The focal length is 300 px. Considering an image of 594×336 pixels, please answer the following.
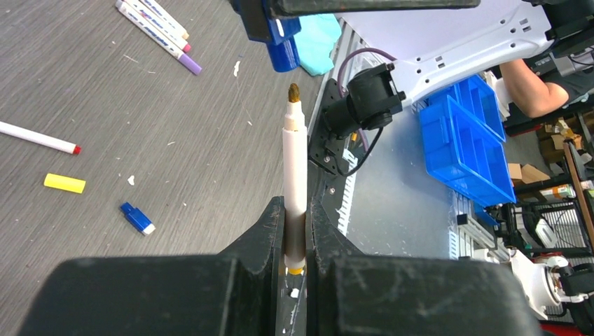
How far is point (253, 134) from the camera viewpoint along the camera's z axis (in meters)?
0.449

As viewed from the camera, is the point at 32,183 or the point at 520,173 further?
the point at 520,173

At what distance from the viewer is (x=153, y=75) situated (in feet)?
1.235

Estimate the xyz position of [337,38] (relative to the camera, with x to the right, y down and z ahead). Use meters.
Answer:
(0.088, -0.282, 0.645)

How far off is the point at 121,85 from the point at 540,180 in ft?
13.640

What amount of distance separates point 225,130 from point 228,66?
11.0cm

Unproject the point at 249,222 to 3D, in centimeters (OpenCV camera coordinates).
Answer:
(-6.2, 7.0, 40.2)

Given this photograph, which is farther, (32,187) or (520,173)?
(520,173)

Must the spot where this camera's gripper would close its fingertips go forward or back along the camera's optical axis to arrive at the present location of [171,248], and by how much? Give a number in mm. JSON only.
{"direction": "forward", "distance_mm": 181}

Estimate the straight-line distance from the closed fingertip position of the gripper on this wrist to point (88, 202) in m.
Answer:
0.249

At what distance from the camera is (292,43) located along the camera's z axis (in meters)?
0.089

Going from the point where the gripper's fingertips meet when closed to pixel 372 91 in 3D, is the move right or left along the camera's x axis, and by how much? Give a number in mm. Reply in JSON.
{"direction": "right", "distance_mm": 115}

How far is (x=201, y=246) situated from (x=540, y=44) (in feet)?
1.579

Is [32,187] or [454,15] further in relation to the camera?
[454,15]

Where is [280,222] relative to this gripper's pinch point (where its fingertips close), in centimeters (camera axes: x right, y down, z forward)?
(-0.3, 0.1, -4.3)

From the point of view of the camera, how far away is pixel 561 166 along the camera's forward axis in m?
5.671

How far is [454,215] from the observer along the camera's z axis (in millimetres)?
782

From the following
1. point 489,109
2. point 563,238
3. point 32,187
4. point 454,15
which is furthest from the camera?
point 563,238

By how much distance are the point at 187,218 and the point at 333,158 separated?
0.890 ft

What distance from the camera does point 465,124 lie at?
2.762 feet

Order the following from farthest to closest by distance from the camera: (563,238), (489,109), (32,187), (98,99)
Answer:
(563,238) > (489,109) > (98,99) > (32,187)

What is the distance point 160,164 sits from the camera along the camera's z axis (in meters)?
0.350

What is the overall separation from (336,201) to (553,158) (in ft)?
23.071

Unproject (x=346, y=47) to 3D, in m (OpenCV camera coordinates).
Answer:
(0.113, -0.280, 0.691)

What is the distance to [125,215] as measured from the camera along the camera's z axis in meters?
0.307

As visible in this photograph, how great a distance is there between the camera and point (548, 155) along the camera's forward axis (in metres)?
5.667

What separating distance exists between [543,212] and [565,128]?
339.1 centimetres
